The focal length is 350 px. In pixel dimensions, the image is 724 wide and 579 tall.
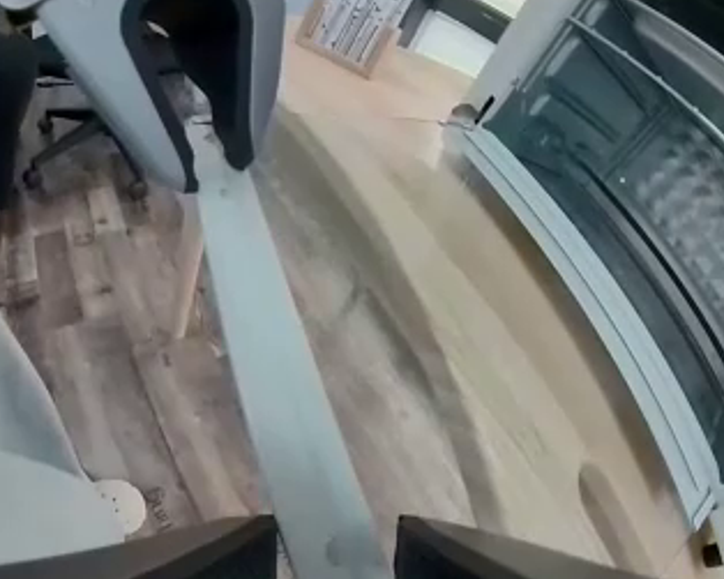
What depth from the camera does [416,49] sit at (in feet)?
4.098

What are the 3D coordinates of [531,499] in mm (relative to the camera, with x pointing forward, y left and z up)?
(116, -70, -82)

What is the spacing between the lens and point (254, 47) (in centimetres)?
14.3

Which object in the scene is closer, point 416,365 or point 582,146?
point 416,365

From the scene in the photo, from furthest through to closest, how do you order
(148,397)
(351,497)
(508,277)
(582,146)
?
1. (148,397)
2. (582,146)
3. (508,277)
4. (351,497)

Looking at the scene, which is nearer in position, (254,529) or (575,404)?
(254,529)

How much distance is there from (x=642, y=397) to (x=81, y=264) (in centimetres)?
117.5

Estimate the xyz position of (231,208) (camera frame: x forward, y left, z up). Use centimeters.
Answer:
(15.7, 6.0, 3.9)

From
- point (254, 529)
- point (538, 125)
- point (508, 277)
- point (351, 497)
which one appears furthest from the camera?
point (538, 125)

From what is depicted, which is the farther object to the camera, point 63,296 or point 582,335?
point 63,296

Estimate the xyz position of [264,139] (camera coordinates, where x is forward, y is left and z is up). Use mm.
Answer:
(167, 48, 76)

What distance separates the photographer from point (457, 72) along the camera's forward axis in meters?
0.695

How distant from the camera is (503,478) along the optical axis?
11.8cm

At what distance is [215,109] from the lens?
16.9 cm

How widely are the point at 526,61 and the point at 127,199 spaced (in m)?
1.211

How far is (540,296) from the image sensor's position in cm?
21.8

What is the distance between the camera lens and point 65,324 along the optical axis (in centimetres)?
70.7

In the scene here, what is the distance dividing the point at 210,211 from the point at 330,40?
317mm

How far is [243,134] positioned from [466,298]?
0.139 m

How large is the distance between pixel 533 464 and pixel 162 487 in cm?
76.7

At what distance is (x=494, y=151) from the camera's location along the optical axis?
27.6 cm

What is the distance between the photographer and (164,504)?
0.576 metres

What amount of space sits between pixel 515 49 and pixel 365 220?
20.9 centimetres
